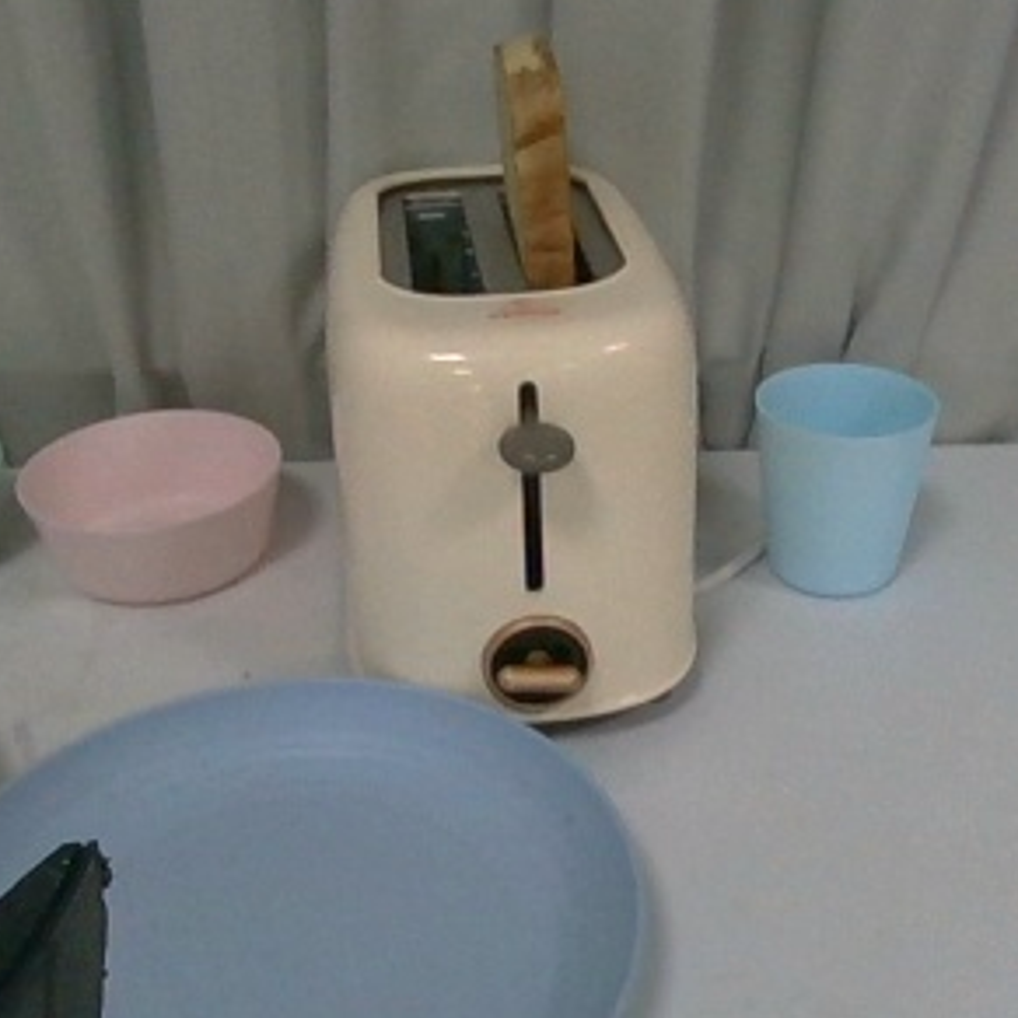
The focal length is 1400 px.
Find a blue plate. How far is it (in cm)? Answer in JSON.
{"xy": [376, 897], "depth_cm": 45.2}
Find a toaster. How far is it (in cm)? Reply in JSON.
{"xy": [515, 425], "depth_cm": 45.7}
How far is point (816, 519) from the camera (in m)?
0.586
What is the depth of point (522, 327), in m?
0.461
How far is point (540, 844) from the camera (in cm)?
46.4
